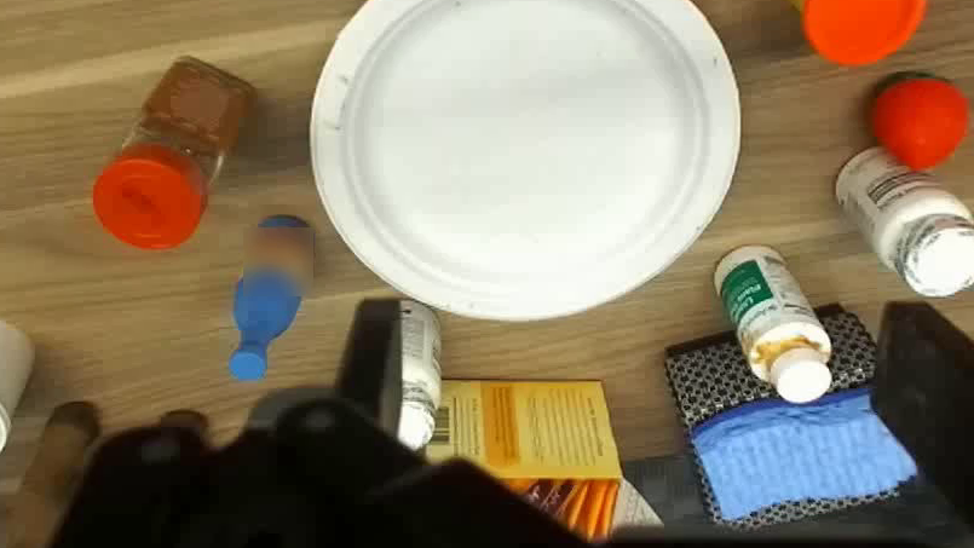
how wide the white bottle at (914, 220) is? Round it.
Probably around 4 cm.
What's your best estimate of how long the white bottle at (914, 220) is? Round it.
It's about 9 cm long.
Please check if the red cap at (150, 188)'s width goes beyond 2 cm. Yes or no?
yes
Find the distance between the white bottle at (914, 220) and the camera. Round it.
Around 43 cm.
